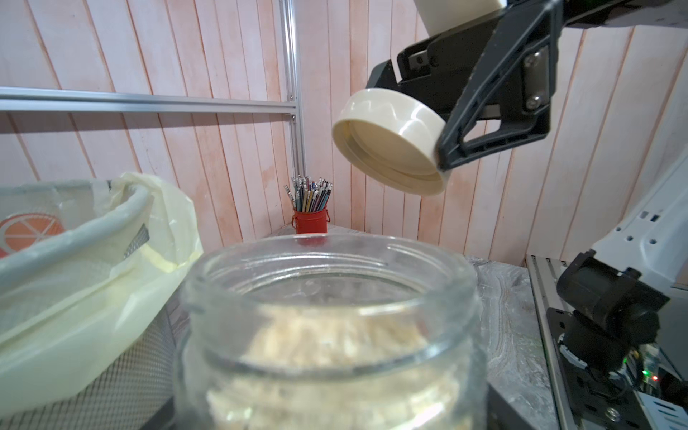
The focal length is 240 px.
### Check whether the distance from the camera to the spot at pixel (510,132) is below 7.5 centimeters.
No

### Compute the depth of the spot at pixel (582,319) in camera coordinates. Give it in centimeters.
Roughly 34.0 centimeters

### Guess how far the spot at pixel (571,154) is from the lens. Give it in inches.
Roughly 21.1 inches

